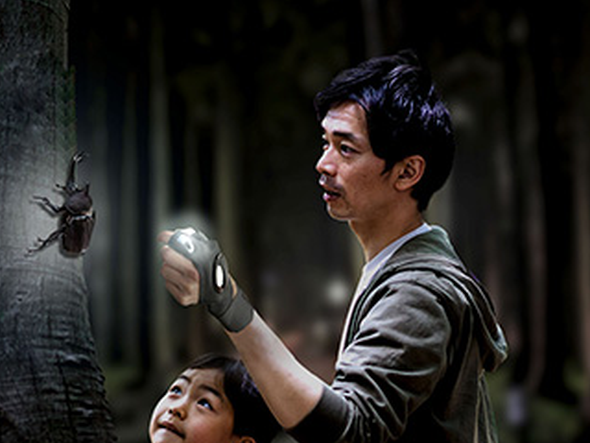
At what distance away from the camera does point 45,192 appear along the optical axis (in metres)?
1.85

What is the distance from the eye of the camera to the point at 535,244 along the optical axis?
32.9 ft

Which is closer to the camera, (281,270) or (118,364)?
(118,364)

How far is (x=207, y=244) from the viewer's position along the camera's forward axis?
5.59ft

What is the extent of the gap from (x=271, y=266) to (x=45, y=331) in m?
18.1

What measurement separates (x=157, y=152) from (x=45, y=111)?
1048 centimetres

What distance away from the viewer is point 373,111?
6.79 ft

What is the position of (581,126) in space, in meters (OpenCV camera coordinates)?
(3.01, -0.99, 10.19)

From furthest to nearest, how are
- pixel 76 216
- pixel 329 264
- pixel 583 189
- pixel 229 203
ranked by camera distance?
1. pixel 329 264
2. pixel 229 203
3. pixel 583 189
4. pixel 76 216

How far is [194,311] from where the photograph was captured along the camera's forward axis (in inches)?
438

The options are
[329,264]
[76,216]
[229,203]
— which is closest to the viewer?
[76,216]

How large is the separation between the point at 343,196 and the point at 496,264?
45.0 ft

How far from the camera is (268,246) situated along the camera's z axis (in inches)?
754

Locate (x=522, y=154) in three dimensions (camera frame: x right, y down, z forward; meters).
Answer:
(2.74, -0.81, 11.69)

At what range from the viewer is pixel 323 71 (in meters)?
12.0

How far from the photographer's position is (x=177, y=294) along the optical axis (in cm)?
170

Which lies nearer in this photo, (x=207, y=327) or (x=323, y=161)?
(x=323, y=161)

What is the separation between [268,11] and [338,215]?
27.4 feet

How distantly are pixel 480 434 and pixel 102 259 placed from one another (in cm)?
1316

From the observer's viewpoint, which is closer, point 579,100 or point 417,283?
point 417,283

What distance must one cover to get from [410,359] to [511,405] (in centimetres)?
691

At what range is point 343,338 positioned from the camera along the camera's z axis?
2127 mm

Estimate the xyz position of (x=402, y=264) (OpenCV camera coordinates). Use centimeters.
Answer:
(23, 9, 201)
